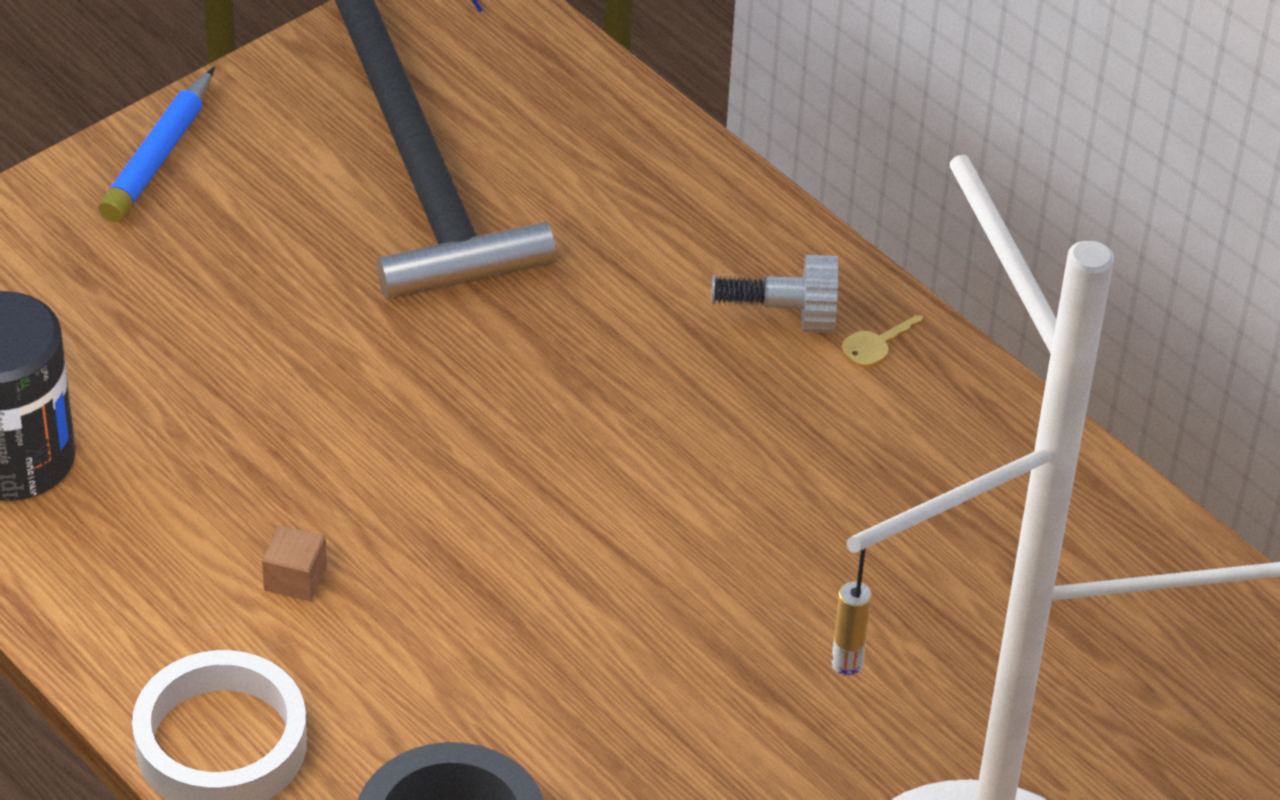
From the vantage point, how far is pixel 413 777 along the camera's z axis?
1973mm

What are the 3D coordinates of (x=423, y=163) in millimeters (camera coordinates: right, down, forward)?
(-139, -152, 2326)

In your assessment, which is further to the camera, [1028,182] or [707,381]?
[1028,182]

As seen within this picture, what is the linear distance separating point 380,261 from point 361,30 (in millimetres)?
219

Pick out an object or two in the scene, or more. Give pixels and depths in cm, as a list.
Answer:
- hammer [432,181]: 231.5 cm
- marker [154,150]: 233.8 cm

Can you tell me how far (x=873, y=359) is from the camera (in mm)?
2252

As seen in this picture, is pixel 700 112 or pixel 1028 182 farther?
pixel 1028 182

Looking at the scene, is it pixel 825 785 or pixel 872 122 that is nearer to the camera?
pixel 825 785

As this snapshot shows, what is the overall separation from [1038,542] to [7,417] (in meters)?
0.662

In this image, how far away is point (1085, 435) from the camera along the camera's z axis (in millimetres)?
2219

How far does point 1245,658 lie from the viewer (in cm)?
210.4

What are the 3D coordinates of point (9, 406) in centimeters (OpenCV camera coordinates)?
(-36.3, 0.4, 209.0)

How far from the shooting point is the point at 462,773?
6.499 ft

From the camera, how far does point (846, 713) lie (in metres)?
2.067

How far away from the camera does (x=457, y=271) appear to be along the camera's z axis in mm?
2271

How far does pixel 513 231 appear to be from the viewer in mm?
2285

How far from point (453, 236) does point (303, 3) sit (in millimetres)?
1574

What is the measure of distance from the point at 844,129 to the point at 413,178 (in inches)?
21.99
